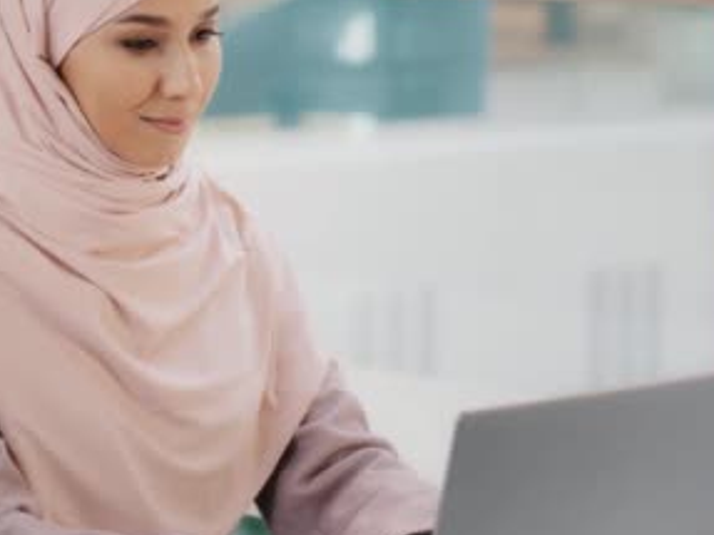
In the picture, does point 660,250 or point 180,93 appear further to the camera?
point 660,250

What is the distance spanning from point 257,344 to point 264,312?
3cm

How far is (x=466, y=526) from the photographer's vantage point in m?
1.52

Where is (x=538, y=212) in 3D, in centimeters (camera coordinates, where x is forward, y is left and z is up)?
(678, -47, 14)

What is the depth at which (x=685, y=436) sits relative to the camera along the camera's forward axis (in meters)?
1.63

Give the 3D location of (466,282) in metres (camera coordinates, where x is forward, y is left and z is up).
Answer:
(6.33, -0.26, -0.04)

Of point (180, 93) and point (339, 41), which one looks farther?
point (339, 41)

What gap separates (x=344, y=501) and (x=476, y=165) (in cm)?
397

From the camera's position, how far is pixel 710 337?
3768mm

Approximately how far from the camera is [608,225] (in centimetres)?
675

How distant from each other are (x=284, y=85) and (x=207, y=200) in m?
3.16

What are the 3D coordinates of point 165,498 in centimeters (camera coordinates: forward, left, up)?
(203, 15, -18)

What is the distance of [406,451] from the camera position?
284cm

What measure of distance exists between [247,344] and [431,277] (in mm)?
4078

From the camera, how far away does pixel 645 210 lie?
6.53 metres

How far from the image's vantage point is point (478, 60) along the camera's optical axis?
5.48 meters

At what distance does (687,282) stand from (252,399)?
270 cm

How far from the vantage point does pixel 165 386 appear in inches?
78.7

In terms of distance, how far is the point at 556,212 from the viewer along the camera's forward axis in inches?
269

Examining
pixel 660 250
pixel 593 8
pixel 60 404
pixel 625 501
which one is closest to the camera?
pixel 625 501

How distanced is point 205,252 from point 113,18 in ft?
0.74

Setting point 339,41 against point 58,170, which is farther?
point 339,41

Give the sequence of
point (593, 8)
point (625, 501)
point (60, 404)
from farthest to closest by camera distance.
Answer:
point (593, 8)
point (60, 404)
point (625, 501)
